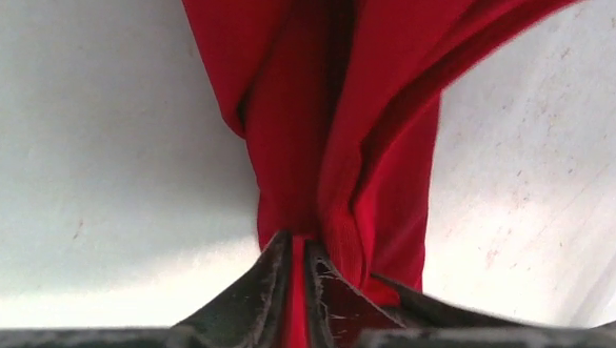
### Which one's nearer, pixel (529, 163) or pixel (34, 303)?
pixel (34, 303)

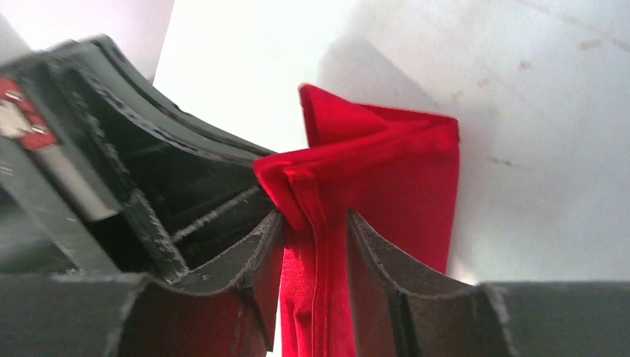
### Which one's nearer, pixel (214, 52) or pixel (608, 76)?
pixel (608, 76)

